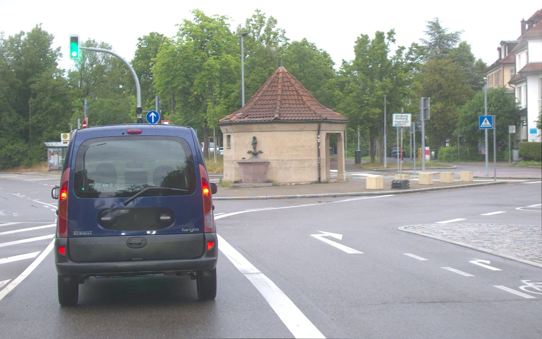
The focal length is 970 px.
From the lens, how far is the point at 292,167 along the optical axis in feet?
127

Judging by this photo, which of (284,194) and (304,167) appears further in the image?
(304,167)

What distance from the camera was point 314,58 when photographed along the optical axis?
7073cm

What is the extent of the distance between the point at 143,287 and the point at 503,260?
7115 millimetres

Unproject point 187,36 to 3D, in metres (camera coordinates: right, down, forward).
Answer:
(-5.92, -9.32, 70.08)

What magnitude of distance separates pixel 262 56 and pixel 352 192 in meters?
33.9

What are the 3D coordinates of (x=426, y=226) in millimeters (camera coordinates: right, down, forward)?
(3466, 1314, 21344)

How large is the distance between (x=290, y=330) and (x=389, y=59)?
57.7 metres

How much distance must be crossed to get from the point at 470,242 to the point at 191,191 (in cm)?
915

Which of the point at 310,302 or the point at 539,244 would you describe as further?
the point at 539,244

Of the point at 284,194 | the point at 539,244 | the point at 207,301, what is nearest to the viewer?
the point at 207,301

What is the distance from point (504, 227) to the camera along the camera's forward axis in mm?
21280

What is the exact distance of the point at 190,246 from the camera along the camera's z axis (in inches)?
358

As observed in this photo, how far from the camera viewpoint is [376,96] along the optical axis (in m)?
63.1

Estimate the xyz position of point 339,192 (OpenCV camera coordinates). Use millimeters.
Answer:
(2486, 913, 34137)

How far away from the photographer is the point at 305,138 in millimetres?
38722

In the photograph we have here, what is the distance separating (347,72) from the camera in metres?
71.6

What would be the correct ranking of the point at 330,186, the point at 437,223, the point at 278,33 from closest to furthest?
the point at 437,223 < the point at 330,186 < the point at 278,33

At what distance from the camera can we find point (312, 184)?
38460mm

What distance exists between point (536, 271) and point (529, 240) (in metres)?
5.04

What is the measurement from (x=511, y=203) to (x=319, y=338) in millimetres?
22920

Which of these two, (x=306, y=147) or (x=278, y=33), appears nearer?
(x=306, y=147)

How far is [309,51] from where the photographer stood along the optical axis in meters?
70.5
